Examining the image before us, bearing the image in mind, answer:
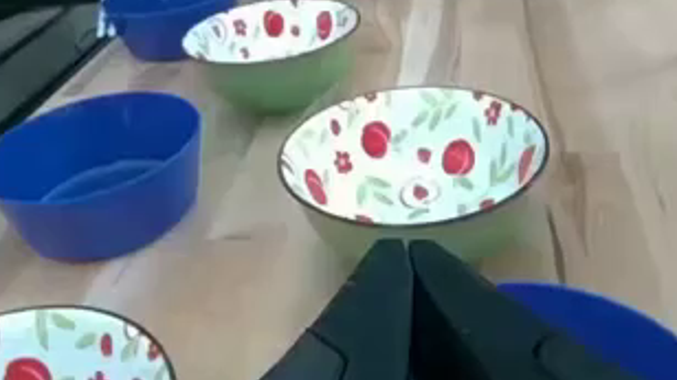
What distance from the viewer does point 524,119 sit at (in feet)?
1.079

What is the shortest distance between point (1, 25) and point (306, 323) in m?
3.829

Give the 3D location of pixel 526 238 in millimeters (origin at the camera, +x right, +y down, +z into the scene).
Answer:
(90, 23, 343)

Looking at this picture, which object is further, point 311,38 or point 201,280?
point 311,38

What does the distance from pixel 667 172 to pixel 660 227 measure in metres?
0.051

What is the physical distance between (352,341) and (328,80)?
1.316ft

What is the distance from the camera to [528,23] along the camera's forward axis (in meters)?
0.572

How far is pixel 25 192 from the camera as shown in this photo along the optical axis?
1.336 feet

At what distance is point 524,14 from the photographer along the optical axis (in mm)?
587

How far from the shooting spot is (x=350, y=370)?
0.220ft

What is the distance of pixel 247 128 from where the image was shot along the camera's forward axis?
18.67 inches

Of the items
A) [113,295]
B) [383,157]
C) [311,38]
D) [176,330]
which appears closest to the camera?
[176,330]

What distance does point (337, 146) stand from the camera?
1.234ft

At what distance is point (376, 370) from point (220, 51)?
0.460m

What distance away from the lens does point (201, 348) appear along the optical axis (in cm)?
30.7

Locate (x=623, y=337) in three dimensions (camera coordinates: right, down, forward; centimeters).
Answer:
(9.4, 4.8, 23.4)

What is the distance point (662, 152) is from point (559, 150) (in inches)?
2.18

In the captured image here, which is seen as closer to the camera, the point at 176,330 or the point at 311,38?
the point at 176,330

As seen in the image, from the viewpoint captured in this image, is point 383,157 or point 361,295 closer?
point 361,295

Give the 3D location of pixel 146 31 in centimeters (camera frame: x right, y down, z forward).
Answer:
(-15.7, -12.9, 58.0)

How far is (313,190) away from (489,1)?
0.355 m

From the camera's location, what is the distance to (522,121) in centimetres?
33.1

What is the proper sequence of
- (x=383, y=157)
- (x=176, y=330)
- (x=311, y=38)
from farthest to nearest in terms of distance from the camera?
(x=311, y=38) > (x=383, y=157) > (x=176, y=330)
